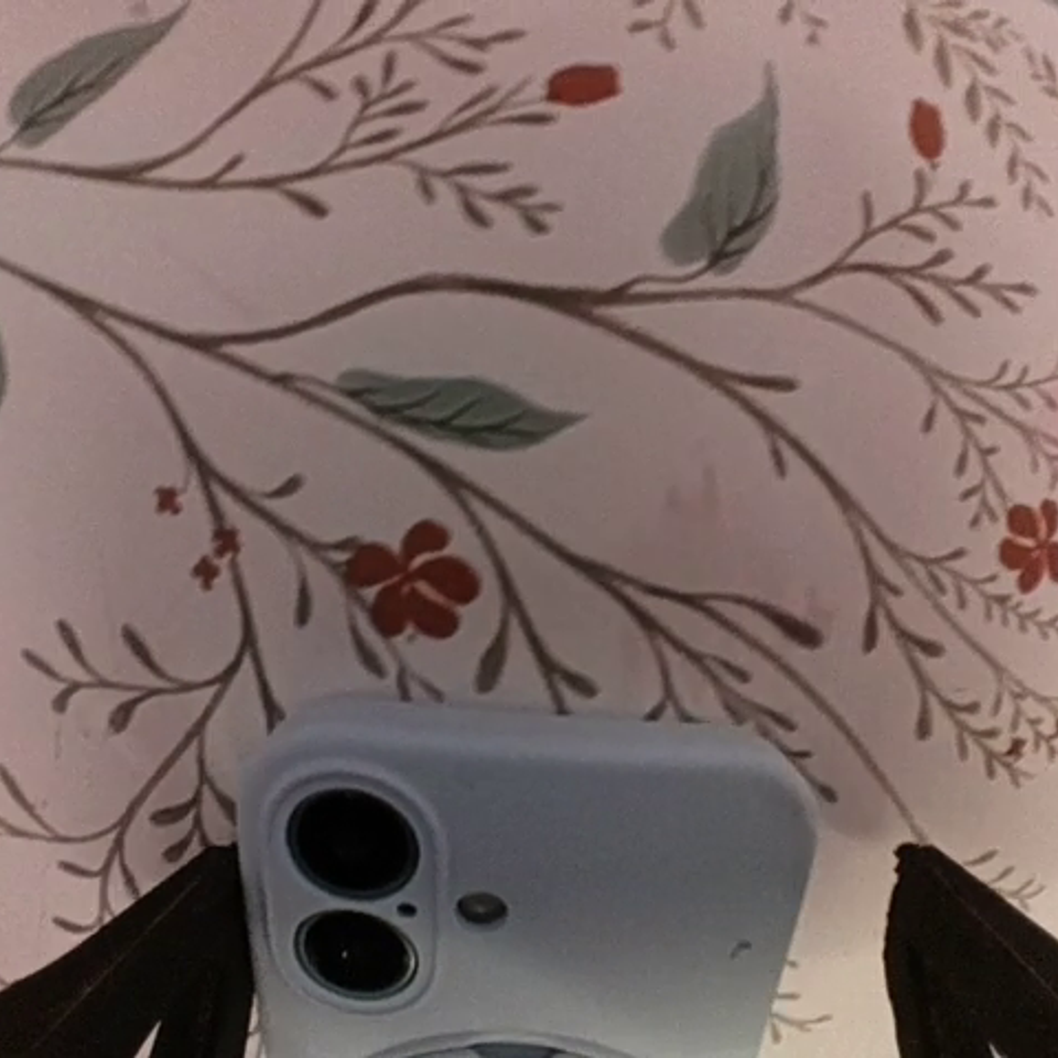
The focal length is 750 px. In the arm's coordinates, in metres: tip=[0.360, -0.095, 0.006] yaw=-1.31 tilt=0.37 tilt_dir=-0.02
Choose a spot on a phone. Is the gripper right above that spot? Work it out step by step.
Phone: at (479, 882)
Where the gripper would land: (571, 899)
Gap right in the picture ≈ -0.013 m
Gap up in the picture ≈ 0.006 m
Picture right, in the arm's axes = (cos(yaw), sin(yaw)) = (cos(-1.31), sin(-1.31)) = (0.258, -0.966)
Picture up, in the arm's axes = (-sin(yaw), cos(yaw)) = (0.966, 0.258)
Move = gap right × picture right + gap up × picture up = -0.013 × (0.258, -0.966) + 0.006 × (0.966, 0.258) = (0.002, 0.014) m
Target = tip + move = (0.360, -0.095) + (0.002, 0.014) = (0.362, -0.081) m
Length of the move = √(0.002² + 0.014²) = 0.014 m
Lined up (within 0.02 m)? 0.014 < 0.02, so yes
